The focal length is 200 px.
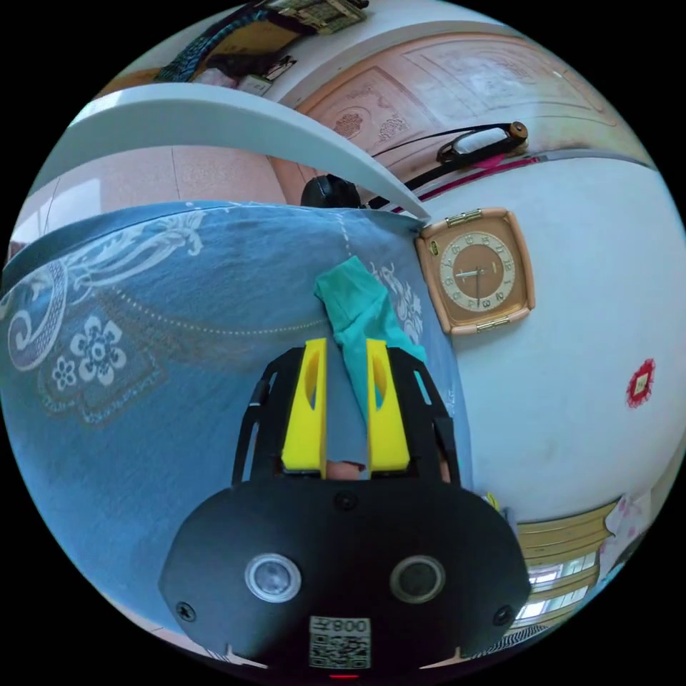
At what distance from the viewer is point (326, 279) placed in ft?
1.158
